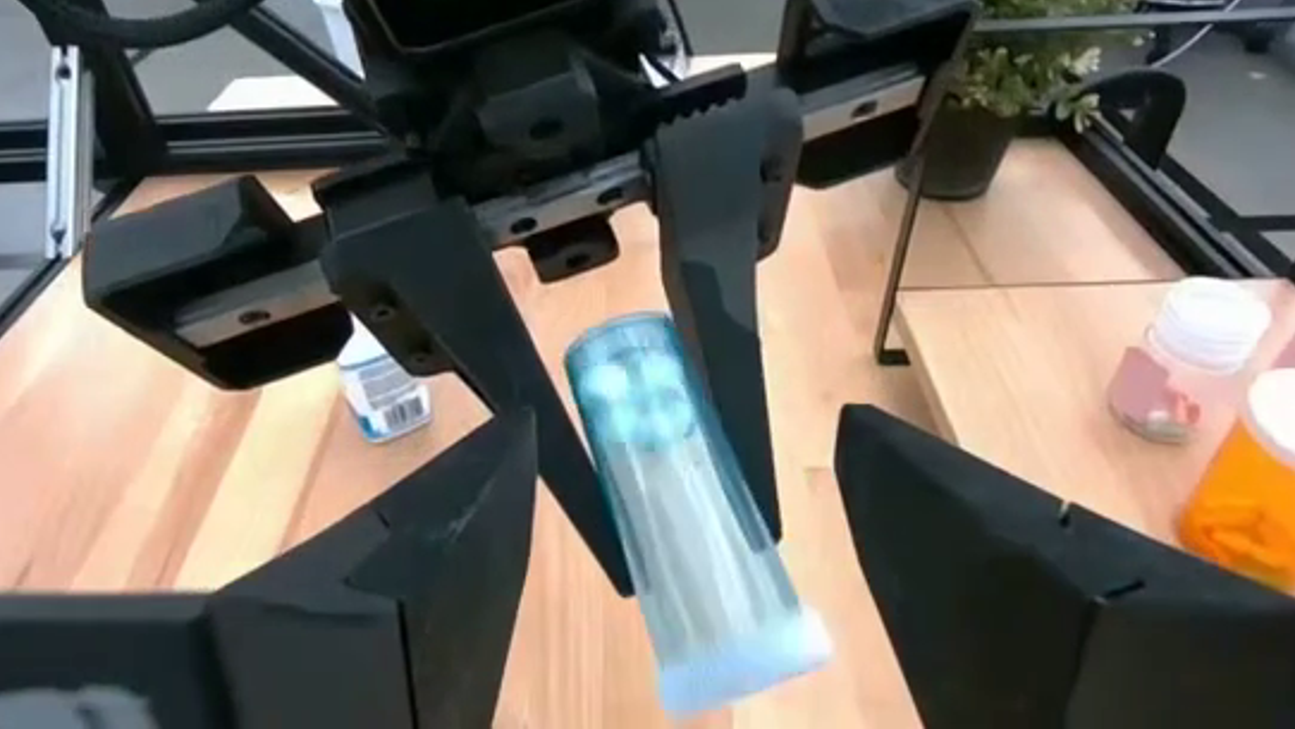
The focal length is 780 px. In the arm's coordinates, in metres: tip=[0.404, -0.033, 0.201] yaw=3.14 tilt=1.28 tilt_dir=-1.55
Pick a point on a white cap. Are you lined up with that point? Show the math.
White cap: pixel (1214, 314)
Where the gripper would land if it went straight down: (685, 523)
Offset right in the picture ≈ 0.203 m
Offset up in the picture ≈ 0.143 m
Picture right, in the arm's axes = (cos(yaw), sin(yaw)) = (cos(3.14), sin(3.14)) = (-1.000, 0.002)
Picture up, in the arm's axes = (-sin(yaw), cos(yaw)) = (-0.002, -1.000)
Move = offset right × picture right + offset up × picture up = 0.203 × (-1.000, 0.002) + 0.143 × (-0.002, -1.000) = (-0.203, -0.143) m
New position = tip + move = (0.404, -0.033) + (-0.203, -0.143) = (0.201, -0.176) m
Distance to move = √((-0.203)² + (-0.143)²) = 0.248 m
Lined up (within 0.02 m)? 0.248 ≥ 0.02, so no
